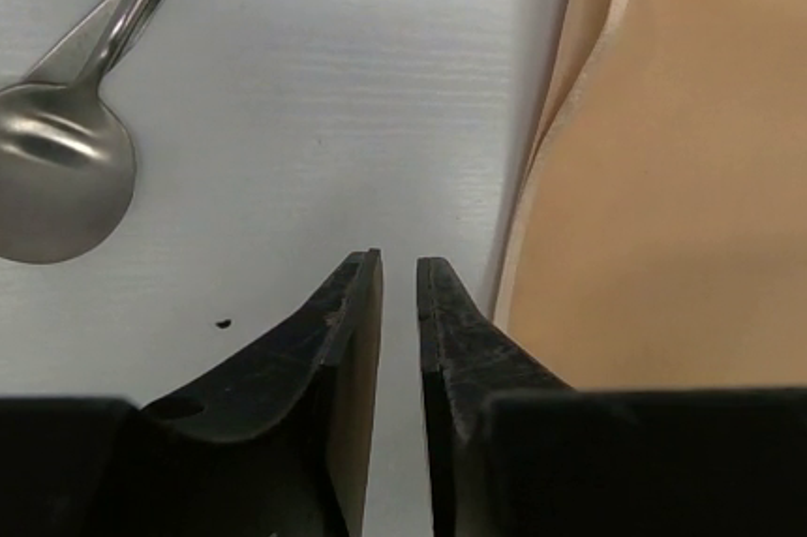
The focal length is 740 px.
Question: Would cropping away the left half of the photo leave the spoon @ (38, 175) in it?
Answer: No.

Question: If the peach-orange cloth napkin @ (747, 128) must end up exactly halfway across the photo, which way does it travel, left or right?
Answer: Left.

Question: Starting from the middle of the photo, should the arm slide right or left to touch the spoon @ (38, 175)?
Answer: Left.

